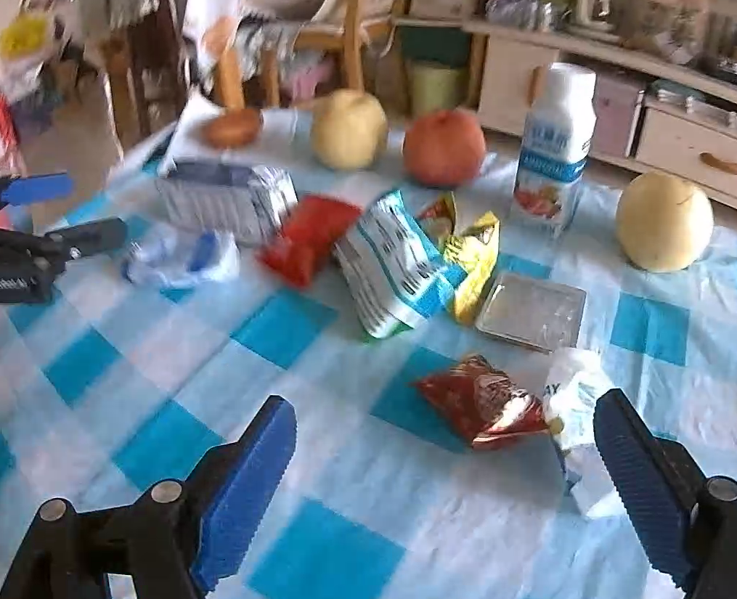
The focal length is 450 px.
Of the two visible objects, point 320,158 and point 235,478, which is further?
point 320,158

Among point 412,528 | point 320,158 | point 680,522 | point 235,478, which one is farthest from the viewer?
point 320,158

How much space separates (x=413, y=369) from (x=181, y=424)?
0.462ft

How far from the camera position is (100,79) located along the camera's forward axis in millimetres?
2842

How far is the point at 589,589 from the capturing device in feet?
0.49

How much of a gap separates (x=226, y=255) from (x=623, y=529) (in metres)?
0.30

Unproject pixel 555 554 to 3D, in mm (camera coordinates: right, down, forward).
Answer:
(80, 119, 167)

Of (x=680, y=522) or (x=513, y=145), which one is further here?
(x=513, y=145)

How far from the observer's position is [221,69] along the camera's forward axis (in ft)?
4.41

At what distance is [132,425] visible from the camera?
0.771ft

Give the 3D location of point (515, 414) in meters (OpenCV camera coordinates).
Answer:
(0.069, 0.056, 0.199)

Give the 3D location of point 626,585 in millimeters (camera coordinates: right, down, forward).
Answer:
(110, 134, 147)

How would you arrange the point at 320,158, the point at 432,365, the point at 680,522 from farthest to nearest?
the point at 320,158, the point at 432,365, the point at 680,522

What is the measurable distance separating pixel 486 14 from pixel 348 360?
1352 mm

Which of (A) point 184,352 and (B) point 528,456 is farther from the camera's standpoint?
(A) point 184,352

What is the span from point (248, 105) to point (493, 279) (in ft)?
5.39

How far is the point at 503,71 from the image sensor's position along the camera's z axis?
1250 millimetres

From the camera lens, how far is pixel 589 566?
0.520 ft

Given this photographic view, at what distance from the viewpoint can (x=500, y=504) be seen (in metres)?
0.19

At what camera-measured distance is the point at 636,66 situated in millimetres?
987

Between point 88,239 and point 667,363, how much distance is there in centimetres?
34.6

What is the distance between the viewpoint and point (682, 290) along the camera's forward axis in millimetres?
280

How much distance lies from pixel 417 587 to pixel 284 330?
0.17 m
